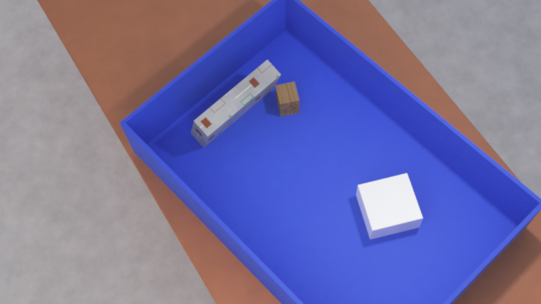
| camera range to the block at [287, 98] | 1.37 m |
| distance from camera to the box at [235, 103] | 1.32 m |
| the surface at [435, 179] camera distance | 1.34 m |
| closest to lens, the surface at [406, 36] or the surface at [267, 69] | The surface at [267, 69] |
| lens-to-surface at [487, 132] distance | 2.08 m |
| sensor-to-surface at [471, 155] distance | 1.26 m |
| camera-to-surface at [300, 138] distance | 1.39 m |
